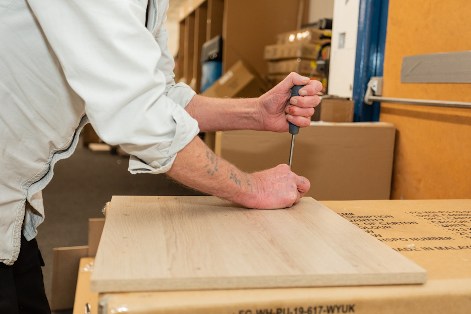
In this image, the depth of the shirt cuff located at (164, 147) is roughly 43.6 inches.
The estimated distance from the shirt cuff located at (164, 147) to the cardboard box located at (320, 157) is 36.1 inches.
The longest measurement of the shirt cuff located at (164, 147) is around 6.3 inches.
